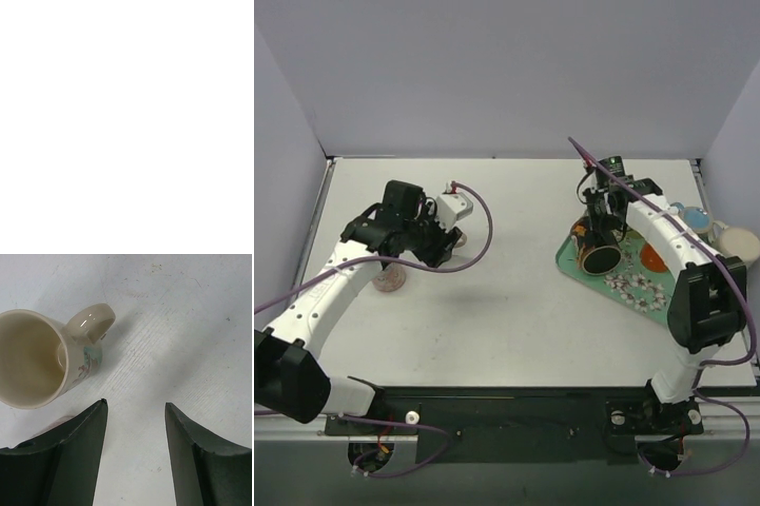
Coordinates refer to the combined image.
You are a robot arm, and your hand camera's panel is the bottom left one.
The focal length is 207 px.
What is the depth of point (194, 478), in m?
0.068
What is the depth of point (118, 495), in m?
0.353
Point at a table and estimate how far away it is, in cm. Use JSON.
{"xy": [227, 332], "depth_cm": 29.7}
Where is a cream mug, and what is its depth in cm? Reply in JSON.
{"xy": [24, 359], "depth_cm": 24.4}
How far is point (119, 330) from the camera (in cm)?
31.2
